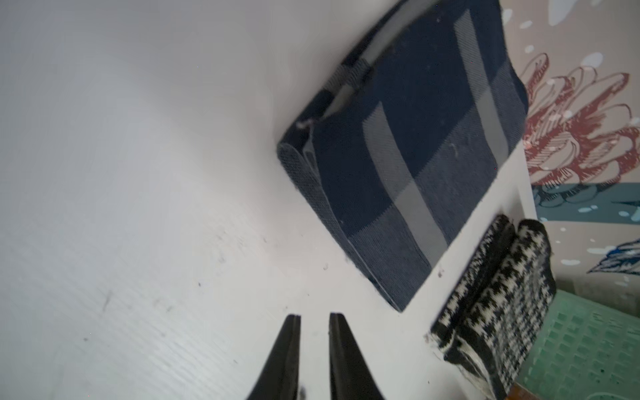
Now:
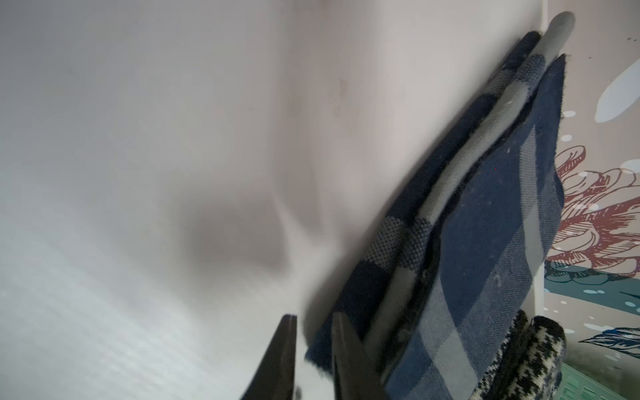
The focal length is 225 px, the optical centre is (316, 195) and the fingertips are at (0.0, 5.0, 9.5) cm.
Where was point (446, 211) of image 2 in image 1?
[381, 58]
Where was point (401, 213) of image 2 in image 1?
[346, 62]
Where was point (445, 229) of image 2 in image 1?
[379, 66]
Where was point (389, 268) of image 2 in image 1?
[335, 90]
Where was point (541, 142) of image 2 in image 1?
[481, 29]
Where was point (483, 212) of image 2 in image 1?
[422, 73]
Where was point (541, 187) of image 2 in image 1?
[492, 75]
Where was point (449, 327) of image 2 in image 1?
[406, 175]
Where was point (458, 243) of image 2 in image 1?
[400, 94]
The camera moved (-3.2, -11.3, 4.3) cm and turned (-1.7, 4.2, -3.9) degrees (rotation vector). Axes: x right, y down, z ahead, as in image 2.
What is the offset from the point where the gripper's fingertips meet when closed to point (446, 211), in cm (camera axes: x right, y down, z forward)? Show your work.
Match in image 1: (381, 58)
Lens distortion: small
With the camera's turn undone = (381, 58) rotated by (1.7, -4.2, 3.9) degrees = (374, 56)
Shift in y = 56 - 211 = -155 px
Pixels from centre = 56 - 195 = -139 px
Depth = (focal length × move down - pixels from centre × move ahead) / shift = (225 × (-11.3) - (-139) × 4.3) / (-155) = (-2542.5 - (-597.7)) / (-155) = -1944.8 / (-155) = 12.5 cm
Right of the camera = (x - centre x) × depth / focal length = (446 - 316) × 12.5 / 225 = 7.2 cm
Down from the camera = (y - centre y) × depth / focal length = (211 - 195) × 12.5 / 225 = 0.9 cm
Offset = (right, down, depth) - fingertips = (7.2, 0.9, 12.5) - (0.0, 5.0, 9.5) = (7.2, -4.1, 3.0) cm
Would closing now pinch that exact spot? no
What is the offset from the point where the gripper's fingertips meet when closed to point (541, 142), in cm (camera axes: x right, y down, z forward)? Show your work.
Match in image 1: (481, 29)
Lens distortion: small, but non-square pixels can throw off triangulation
Depth by eye ≈ 19.4 cm
Right of the camera ≈ 19.5 cm
Down from the camera ≈ -4.3 cm
Offset = (right, down, depth) - fingertips = (19.5, -4.3, 19.4) - (0.0, 5.0, 9.5) = (19.5, -9.3, 9.9) cm
Would closing now pinch that exact spot? no
